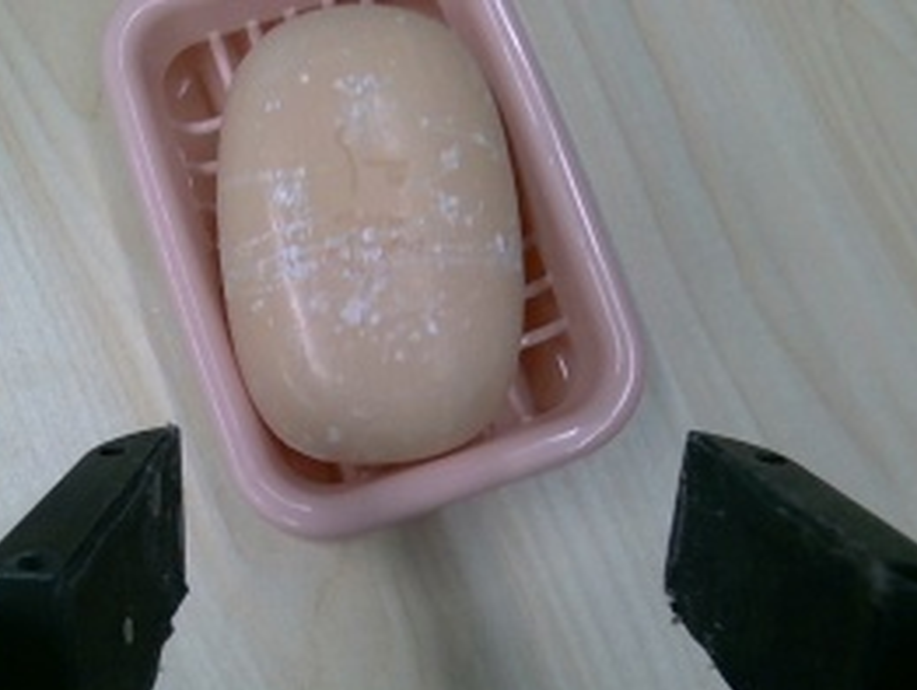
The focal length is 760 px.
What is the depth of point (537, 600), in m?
0.172
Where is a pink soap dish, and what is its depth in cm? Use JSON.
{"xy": [176, 47], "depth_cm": 15.4}
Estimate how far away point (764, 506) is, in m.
0.077
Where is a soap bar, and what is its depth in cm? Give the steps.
Position in the image: (372, 239)
Edge pixels: (222, 249), (515, 220)
Apparent size = sqrt((515 - 222)^2 + (249 - 220)^2) = 294 px
Real size: about 5.4 cm
Distance from the camera = focal length * real size / apparent size = 760 * 5.4 / 294 = 14.0 cm
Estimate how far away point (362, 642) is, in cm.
17.1
